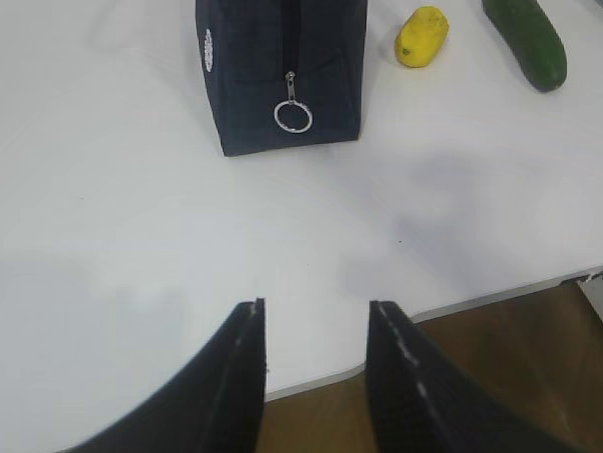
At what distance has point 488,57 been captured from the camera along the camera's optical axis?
48.9cm

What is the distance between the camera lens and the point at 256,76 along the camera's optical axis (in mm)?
350

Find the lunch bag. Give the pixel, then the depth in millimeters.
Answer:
(283,59), 341 millimeters

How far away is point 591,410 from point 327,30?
2.986 ft

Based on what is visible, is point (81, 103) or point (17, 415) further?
point (81, 103)

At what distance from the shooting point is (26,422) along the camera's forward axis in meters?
0.321

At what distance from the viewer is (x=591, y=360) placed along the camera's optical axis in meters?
0.965

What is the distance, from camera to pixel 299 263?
1.225 feet

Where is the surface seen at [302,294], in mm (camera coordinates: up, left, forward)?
(-49, -1, 360)

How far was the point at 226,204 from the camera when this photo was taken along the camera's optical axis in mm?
406

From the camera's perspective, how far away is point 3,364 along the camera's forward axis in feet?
1.125

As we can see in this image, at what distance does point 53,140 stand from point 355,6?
29.8 centimetres

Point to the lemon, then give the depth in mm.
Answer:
[422,36], 461 mm

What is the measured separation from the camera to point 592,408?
0.922 meters

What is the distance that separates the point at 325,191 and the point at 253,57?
0.125 m

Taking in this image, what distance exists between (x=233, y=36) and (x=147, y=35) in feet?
0.828

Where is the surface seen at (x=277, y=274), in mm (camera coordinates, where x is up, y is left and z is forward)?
(-36, 18, 369)

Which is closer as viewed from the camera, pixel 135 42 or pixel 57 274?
pixel 57 274
